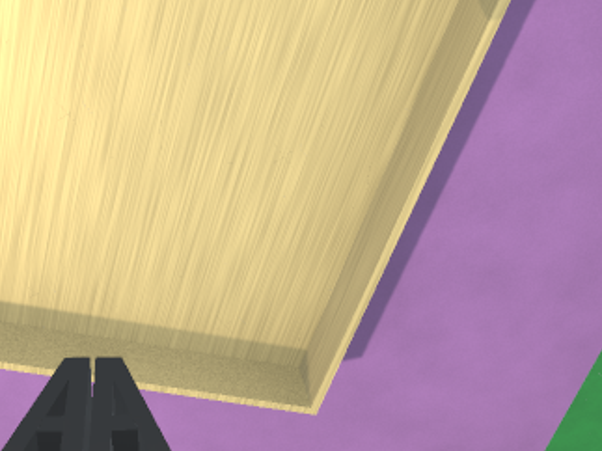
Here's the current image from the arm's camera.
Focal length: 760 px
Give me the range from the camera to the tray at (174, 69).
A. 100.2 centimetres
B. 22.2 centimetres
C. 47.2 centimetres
B
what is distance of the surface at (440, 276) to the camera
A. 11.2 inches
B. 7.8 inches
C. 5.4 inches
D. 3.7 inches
A
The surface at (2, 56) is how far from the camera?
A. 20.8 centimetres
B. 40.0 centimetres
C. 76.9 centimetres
A
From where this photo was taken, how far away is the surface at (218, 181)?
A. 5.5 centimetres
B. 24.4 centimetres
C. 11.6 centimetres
B
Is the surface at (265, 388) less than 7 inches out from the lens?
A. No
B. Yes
A
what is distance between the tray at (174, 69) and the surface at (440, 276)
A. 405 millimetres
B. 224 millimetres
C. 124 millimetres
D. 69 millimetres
C
